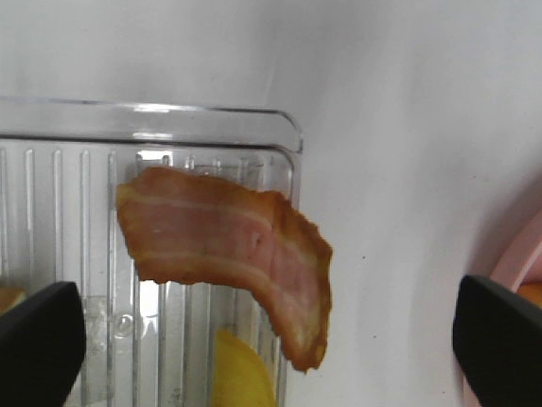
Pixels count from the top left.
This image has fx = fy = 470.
the spot at (19, 44) z-depth ... 18cm
estimated 3D distance, the spot at (290, 298) to the spot at (19, 44) ... 15cm
the spot at (290, 298) vs the spot at (381, 94) farther ... the spot at (381, 94)
